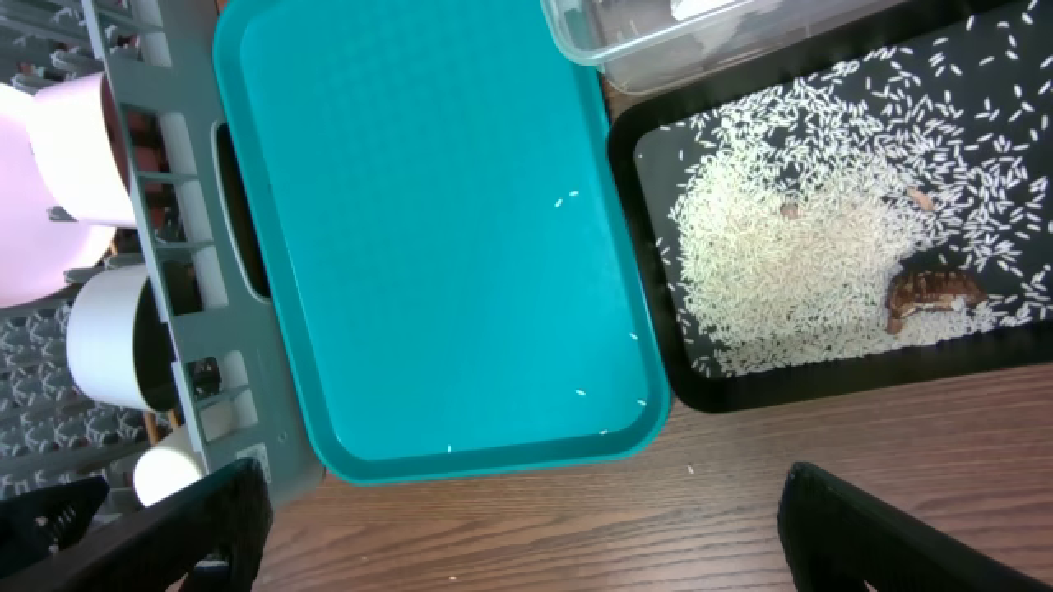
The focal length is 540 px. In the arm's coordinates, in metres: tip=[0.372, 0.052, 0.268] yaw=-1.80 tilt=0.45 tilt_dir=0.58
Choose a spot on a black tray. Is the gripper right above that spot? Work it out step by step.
Black tray: pixel (1007, 347)
Going straight down, the gripper lands at: (658, 300)
Offset right in the image ≈ 0.180 m
Offset up in the image ≈ -0.015 m
Image right, in the arm's axes = (cos(yaw), sin(yaw)) = (cos(-1.80), sin(-1.80)) = (-0.227, -0.974)
Image up, in the arm's axes = (-sin(yaw), cos(yaw)) = (0.974, -0.227)
Move = offset right * image right + offset up * image up = 0.180 * (-0.227, -0.974) + (-0.015) * (0.974, -0.227) = (-0.055, -0.172) m
Goal = tip + move = (0.372, 0.052) + (-0.055, -0.172) = (0.317, -0.120) m
Length of the move = sqrt((-0.055)^2 + (-0.172)^2) = 0.181 m
Lined up (within 0.02 m)? 0.181 >= 0.02, so no
